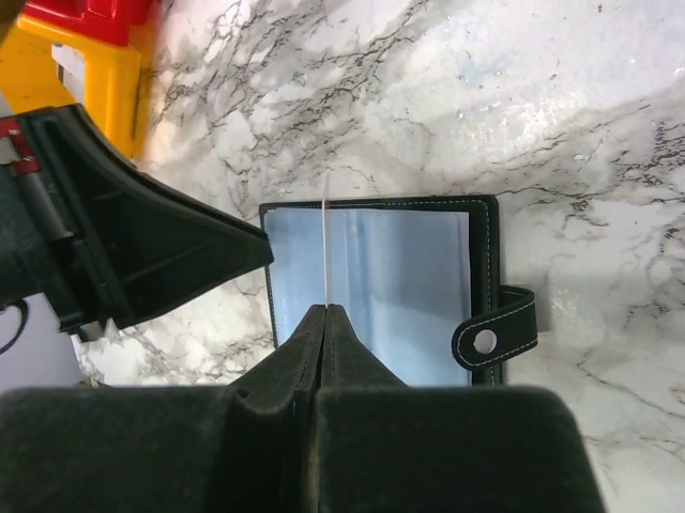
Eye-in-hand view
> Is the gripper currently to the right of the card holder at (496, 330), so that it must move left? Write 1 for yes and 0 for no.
0
